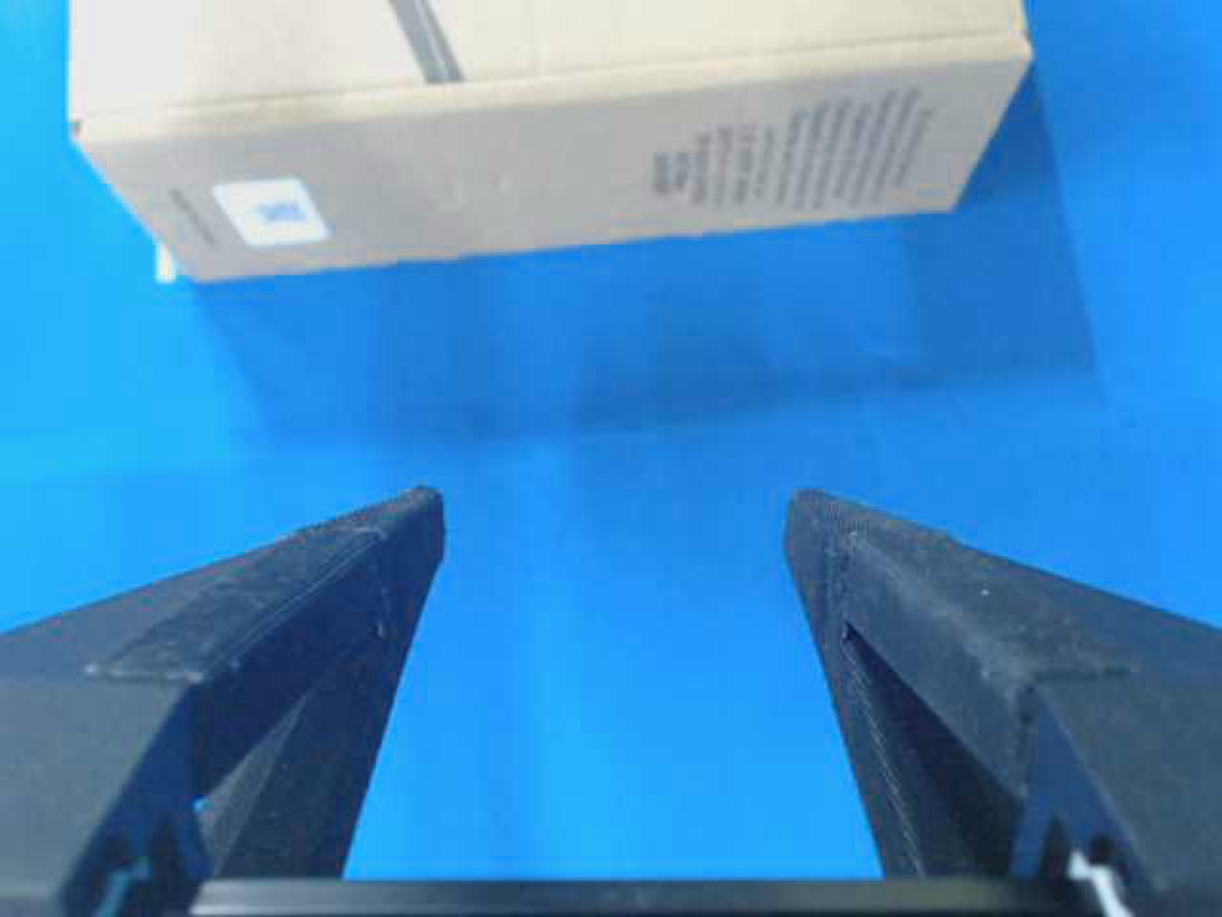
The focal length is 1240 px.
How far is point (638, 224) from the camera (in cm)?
32.6
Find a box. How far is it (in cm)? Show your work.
Pixel: (556, 134)
Endpoints: (79, 141), (988, 141)
Span in the image = 988 - 79 = 909 px
Actual span ≈ 20.9 cm
Distance from the camera = focal length * actual span / span in the image = 1240 * 20.9 / 909 = 28.5 cm
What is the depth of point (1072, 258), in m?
0.325
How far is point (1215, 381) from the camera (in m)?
0.315
